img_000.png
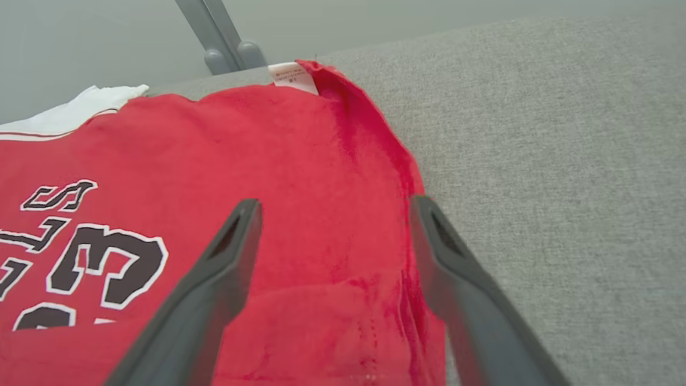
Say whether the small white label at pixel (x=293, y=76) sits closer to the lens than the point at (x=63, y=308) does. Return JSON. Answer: {"answer": false}
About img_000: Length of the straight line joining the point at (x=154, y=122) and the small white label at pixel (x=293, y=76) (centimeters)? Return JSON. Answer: {"answer_cm": 10.5}
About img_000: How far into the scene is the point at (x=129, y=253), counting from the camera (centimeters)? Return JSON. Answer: {"answer_cm": 19.7}
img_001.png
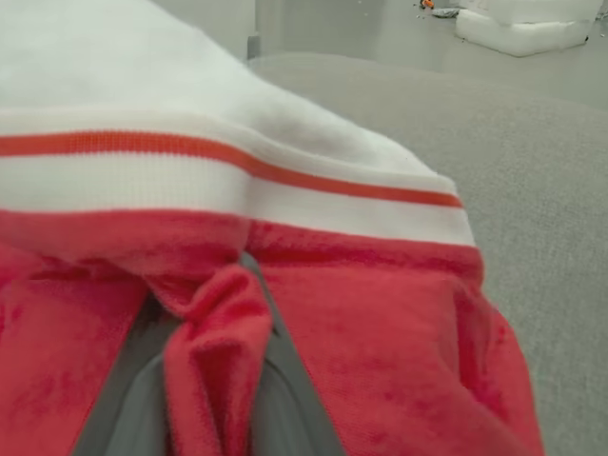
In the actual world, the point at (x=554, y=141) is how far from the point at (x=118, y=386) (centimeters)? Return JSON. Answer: {"answer_cm": 40.5}
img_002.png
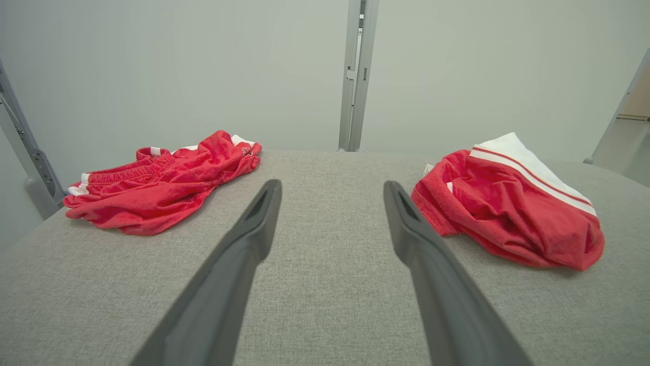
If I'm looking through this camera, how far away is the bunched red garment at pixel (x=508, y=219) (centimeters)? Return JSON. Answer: {"answer_cm": 25.7}
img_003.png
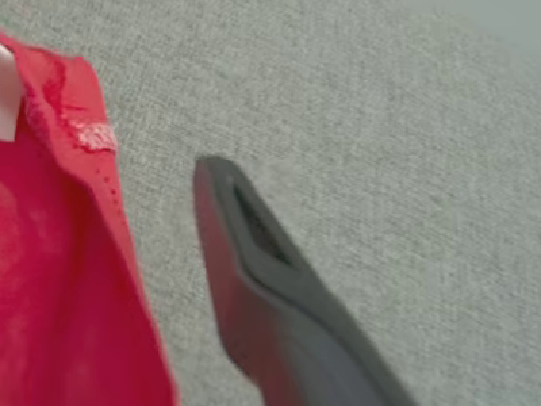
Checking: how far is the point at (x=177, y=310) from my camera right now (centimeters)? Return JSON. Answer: {"answer_cm": 15.3}
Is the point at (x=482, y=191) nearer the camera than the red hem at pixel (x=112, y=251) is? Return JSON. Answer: {"answer": false}
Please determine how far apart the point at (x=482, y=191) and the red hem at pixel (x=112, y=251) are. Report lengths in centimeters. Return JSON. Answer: {"answer_cm": 14.0}
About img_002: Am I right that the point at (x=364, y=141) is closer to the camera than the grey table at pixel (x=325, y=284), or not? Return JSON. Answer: {"answer": false}
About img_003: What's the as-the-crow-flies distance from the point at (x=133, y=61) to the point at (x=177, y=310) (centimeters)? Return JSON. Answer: {"answer_cm": 6.8}
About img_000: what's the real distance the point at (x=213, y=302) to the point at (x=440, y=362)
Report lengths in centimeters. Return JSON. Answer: {"answer_cm": 9.5}
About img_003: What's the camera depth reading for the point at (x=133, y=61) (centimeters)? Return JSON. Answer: {"answer_cm": 17.7}
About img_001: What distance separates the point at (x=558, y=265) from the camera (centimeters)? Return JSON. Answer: {"answer_cm": 27.0}
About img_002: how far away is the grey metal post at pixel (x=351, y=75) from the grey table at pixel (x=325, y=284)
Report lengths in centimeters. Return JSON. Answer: {"answer_cm": 66.1}
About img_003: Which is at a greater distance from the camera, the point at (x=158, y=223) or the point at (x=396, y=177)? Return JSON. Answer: {"answer": "point at (x=396, y=177)"}
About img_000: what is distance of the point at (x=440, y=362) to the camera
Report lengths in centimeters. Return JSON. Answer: {"answer_cm": 13.8}
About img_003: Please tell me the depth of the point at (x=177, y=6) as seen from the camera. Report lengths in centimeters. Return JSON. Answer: {"answer_cm": 19.9}
